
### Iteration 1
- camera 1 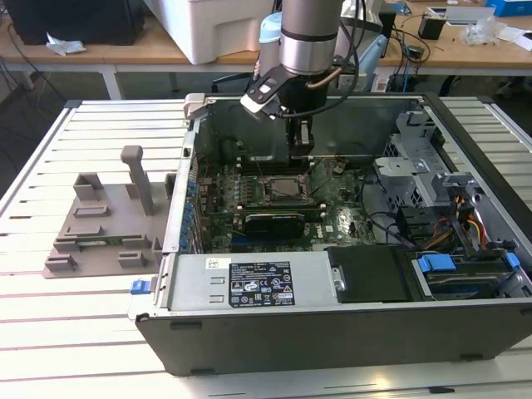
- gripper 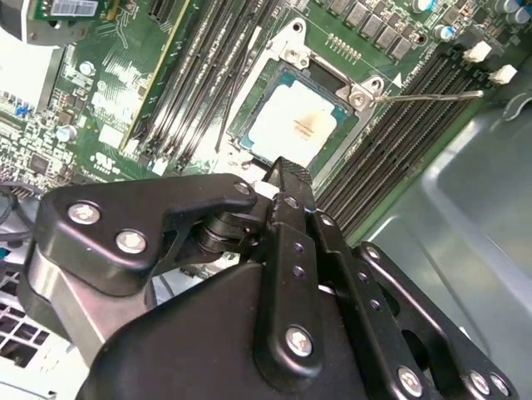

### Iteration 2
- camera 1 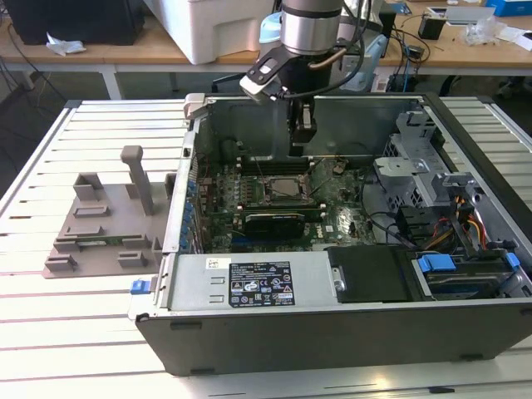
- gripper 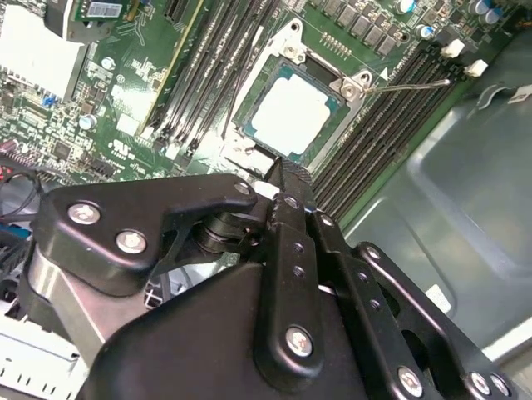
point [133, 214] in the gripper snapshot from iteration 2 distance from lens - 3.1 inches.

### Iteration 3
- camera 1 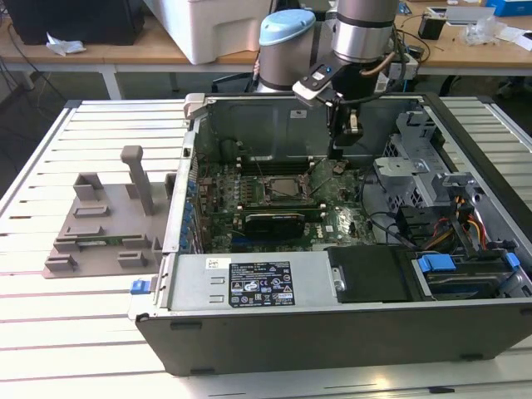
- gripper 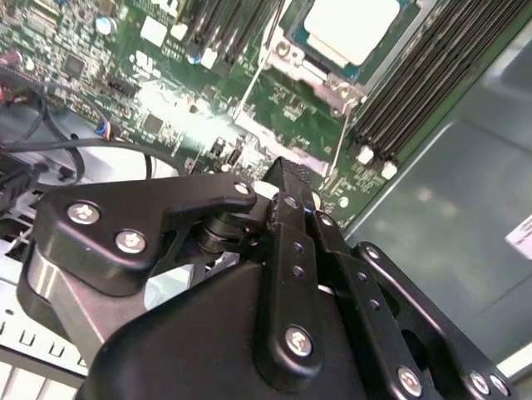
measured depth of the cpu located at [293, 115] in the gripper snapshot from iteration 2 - 8.9 inches.
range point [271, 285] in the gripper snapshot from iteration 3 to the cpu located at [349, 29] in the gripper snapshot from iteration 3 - 6.7 inches.
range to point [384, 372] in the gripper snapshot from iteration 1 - 2.7 inches.
